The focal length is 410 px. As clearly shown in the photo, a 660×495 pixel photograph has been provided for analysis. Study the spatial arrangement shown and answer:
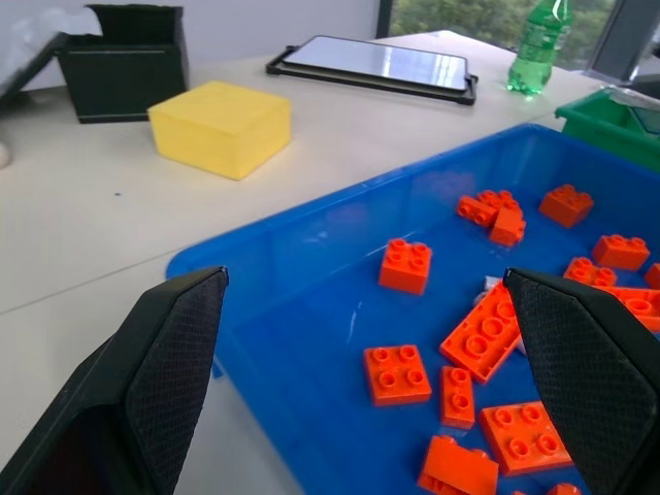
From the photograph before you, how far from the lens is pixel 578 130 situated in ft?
1.212

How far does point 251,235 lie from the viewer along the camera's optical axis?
22.6cm

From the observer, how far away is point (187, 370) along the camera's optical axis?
0.076 meters

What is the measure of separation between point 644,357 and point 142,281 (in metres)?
0.281

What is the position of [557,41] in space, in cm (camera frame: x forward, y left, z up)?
(57.8, -33.0, 30.5)

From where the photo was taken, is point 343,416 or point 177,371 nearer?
point 177,371

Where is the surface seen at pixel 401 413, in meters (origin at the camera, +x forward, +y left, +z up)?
(0.213, -0.038, -0.086)

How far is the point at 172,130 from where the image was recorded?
38.2cm

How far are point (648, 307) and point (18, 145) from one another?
0.561m

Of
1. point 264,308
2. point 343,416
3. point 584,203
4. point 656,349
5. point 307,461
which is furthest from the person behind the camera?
point 584,203

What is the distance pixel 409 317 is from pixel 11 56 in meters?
0.510

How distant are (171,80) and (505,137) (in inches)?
13.91

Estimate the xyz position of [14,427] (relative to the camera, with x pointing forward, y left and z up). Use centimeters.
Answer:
(20.2, 15.9, -8.9)

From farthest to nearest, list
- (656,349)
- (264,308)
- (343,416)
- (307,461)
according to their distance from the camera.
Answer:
1. (264,308)
2. (343,416)
3. (307,461)
4. (656,349)

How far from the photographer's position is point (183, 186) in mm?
372

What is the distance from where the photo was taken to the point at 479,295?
26.9 centimetres

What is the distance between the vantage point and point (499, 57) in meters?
0.783

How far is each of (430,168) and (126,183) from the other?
0.272 meters

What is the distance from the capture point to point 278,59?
0.629 m

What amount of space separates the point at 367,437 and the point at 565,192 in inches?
11.29

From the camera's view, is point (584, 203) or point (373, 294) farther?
point (584, 203)

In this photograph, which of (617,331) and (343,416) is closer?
(617,331)

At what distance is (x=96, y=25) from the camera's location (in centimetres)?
45.1
